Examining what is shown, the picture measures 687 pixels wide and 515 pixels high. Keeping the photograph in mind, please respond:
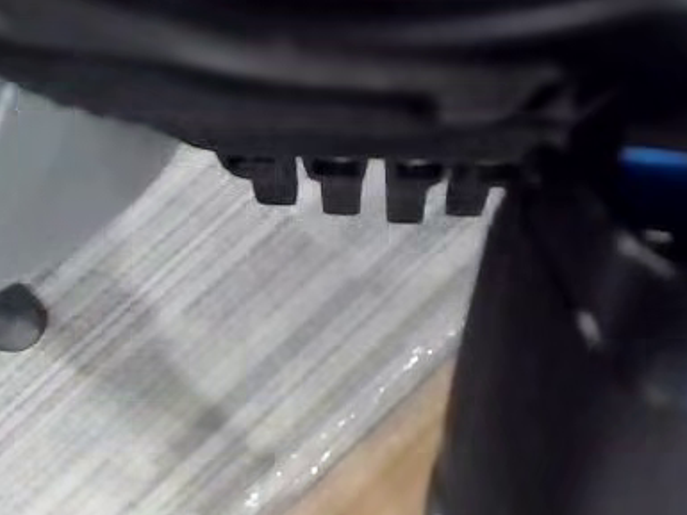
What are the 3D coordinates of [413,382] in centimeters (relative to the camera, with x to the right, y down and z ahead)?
(10.2, 18.0, 77.3)

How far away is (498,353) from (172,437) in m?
0.870

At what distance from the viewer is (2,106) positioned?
0.124m

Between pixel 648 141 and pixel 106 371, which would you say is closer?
pixel 648 141

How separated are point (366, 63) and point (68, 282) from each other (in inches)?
28.46

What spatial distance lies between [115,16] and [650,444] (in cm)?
5.6

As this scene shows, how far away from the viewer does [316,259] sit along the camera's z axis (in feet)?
2.503

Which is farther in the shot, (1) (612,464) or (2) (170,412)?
(2) (170,412)

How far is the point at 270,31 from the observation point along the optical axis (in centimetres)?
4.6

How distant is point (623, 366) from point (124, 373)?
0.805 meters

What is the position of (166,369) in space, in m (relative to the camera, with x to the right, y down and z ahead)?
(-0.244, 0.157, 0.781)

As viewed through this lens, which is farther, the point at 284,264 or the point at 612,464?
the point at 284,264

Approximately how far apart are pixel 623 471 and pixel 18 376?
819 mm

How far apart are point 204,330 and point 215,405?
5.38 inches

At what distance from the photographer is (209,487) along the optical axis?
0.912 m

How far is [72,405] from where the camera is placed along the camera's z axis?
0.765 meters

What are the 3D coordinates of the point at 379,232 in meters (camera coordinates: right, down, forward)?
(0.053, -0.035, 0.771)

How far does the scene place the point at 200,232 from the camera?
0.701 m

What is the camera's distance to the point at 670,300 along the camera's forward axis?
0.123ft

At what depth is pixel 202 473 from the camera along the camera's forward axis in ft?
2.929

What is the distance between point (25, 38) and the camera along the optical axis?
0.051m
